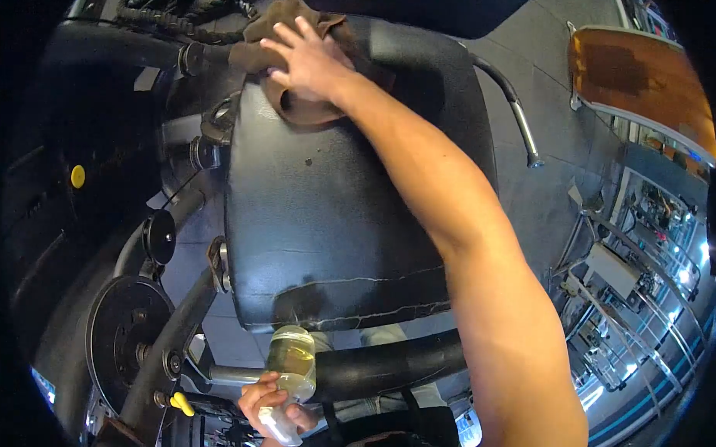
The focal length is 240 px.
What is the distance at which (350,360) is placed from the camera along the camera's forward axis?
23.33 inches

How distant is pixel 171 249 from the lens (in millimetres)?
421

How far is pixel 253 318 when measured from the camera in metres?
0.340

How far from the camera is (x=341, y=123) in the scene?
1.050ft

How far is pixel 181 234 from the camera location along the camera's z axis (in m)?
0.804

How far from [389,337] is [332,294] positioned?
394mm

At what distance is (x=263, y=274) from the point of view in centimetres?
32.4

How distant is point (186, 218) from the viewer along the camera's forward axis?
0.812 m

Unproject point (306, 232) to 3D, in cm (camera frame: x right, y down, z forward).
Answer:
(-7.2, 1.2, 32.7)

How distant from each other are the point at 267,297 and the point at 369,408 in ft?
1.143

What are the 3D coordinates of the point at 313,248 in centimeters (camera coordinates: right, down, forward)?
(-6.2, 3.6, 33.2)

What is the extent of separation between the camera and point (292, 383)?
0.806ft

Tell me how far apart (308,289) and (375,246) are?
121 millimetres

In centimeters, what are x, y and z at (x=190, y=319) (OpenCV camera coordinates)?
(-37.1, 21.3, 39.7)

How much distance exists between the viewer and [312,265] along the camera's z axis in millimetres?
336
